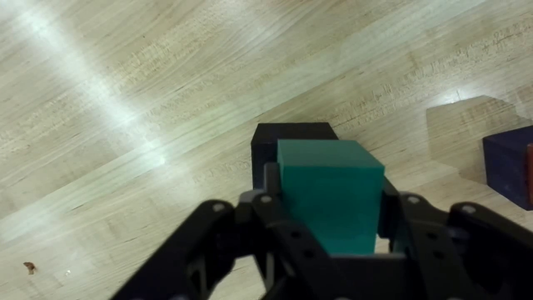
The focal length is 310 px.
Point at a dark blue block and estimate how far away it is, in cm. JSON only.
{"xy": [506, 144], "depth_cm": 25.3}
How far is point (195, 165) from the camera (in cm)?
30.9
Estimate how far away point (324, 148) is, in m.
0.168
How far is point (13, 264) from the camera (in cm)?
36.9
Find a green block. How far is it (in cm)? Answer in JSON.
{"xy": [332, 174], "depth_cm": 13.6}
